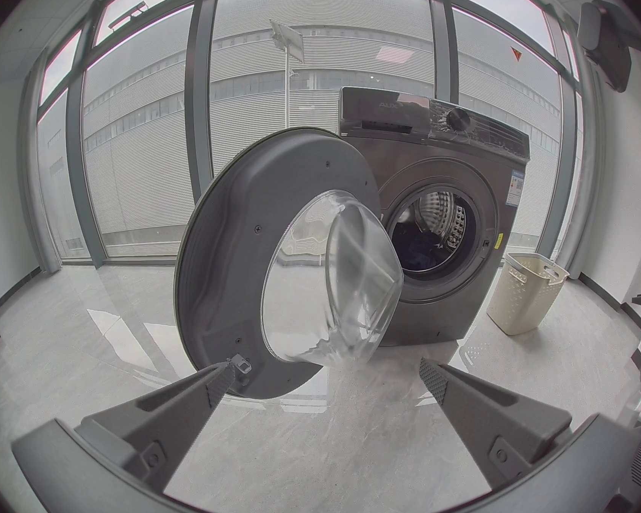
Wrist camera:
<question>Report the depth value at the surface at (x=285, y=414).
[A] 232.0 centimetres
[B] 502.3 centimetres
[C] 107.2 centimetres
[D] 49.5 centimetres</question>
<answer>[D] 49.5 centimetres</answer>
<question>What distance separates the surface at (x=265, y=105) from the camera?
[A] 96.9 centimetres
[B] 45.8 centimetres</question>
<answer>[A] 96.9 centimetres</answer>
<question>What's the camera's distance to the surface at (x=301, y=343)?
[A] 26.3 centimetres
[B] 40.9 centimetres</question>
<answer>[A] 26.3 centimetres</answer>
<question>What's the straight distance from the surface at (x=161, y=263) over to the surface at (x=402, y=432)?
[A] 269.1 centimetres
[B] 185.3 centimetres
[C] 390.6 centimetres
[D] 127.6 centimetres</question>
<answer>[B] 185.3 centimetres</answer>
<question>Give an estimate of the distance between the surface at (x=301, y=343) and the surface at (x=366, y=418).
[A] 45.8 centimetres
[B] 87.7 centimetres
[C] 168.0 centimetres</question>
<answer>[A] 45.8 centimetres</answer>
